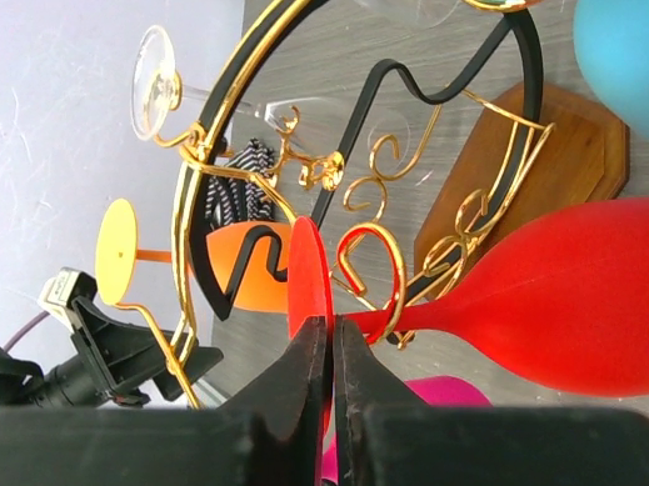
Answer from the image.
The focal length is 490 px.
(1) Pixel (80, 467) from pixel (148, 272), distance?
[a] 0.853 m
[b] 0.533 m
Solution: [a]
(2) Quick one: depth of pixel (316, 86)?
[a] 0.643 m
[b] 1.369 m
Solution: [a]
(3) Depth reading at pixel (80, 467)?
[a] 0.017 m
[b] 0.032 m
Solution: [b]
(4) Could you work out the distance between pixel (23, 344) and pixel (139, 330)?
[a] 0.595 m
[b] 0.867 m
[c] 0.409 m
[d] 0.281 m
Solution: [c]
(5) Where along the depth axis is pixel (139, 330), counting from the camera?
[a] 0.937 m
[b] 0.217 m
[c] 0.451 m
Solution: [c]
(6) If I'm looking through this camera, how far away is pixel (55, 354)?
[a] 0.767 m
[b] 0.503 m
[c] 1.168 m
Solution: [a]
